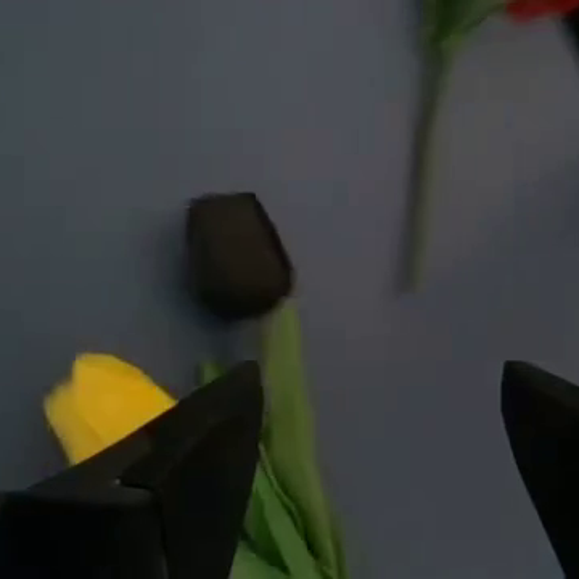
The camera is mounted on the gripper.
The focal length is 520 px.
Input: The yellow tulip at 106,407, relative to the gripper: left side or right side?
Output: From what I can see, left.
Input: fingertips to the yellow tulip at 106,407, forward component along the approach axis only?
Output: About 2.8 cm along the axis.
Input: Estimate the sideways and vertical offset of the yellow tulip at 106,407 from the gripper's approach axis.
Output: The gripper should go 7.4 cm to the left and 2.4 cm down.
